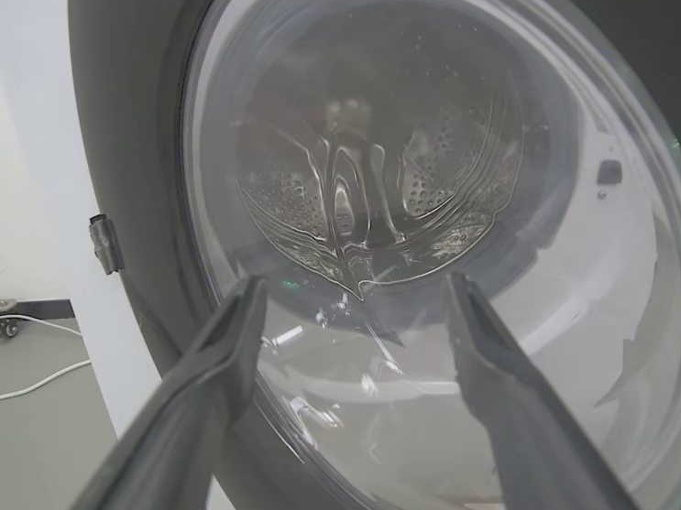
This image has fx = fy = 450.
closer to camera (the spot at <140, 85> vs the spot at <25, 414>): spot at <140, 85>
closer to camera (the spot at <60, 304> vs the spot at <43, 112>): spot at <43, 112>
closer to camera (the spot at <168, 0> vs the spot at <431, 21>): spot at <168, 0>
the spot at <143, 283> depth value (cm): 37.8
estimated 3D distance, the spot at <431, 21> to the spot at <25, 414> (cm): 93.4
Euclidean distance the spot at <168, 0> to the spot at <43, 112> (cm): 13.7
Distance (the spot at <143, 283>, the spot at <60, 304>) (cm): 86.6
